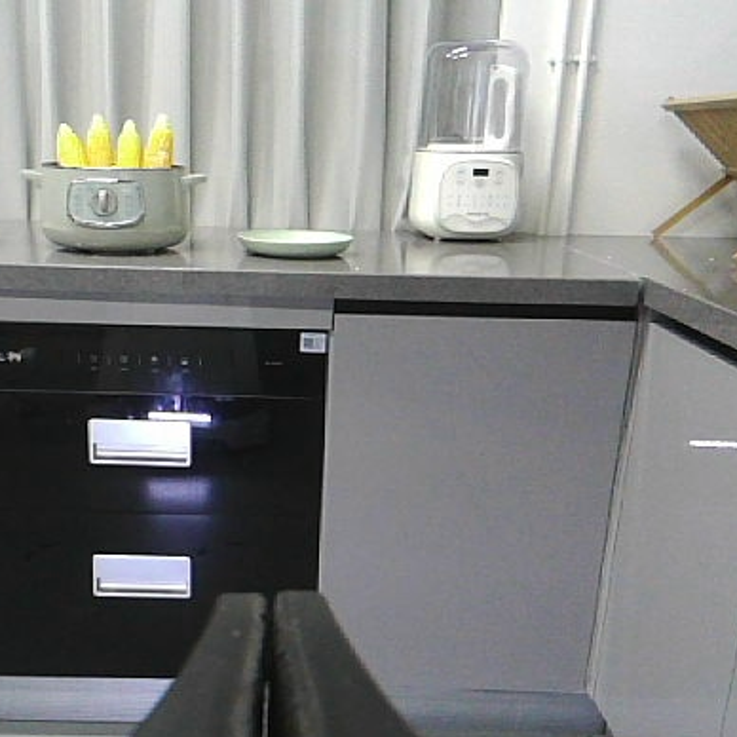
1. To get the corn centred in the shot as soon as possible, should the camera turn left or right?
Left
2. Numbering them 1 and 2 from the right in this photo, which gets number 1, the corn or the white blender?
The white blender
